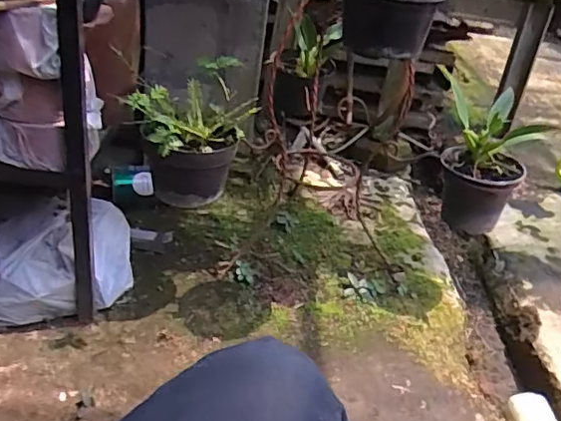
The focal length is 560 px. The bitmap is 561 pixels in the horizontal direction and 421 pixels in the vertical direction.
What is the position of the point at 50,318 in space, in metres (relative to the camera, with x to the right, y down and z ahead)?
(-0.424, 0.199, 1.031)

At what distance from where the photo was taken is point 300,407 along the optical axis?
0.361 metres

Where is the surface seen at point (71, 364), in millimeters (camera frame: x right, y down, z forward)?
(-361, 266, 966)

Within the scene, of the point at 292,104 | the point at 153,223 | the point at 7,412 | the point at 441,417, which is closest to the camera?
the point at 7,412

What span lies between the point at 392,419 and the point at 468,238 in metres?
0.780

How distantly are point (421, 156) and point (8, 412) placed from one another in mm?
1469

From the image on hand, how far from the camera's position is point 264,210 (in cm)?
146.6

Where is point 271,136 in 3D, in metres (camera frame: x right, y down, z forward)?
(-0.018, -0.150, 1.131)

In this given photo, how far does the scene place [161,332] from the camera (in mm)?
1063

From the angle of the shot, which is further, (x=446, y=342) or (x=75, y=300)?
(x=446, y=342)

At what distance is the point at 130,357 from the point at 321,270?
472mm

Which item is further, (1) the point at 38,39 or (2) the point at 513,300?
(2) the point at 513,300

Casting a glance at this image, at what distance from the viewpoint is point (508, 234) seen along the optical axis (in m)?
1.528

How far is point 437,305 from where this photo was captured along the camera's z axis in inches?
48.35

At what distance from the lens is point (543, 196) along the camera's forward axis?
1.789 metres

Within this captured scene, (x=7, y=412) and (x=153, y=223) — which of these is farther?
(x=153, y=223)

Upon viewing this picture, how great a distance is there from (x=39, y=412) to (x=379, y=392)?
57.7 centimetres

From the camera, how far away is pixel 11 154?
882 millimetres

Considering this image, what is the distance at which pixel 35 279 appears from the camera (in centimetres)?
99.6

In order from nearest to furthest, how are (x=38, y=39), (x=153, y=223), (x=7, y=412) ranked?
(x=38, y=39)
(x=7, y=412)
(x=153, y=223)

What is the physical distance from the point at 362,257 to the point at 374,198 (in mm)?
316

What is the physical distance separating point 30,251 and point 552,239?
1.302 m

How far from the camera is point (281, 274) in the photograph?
1.251 metres
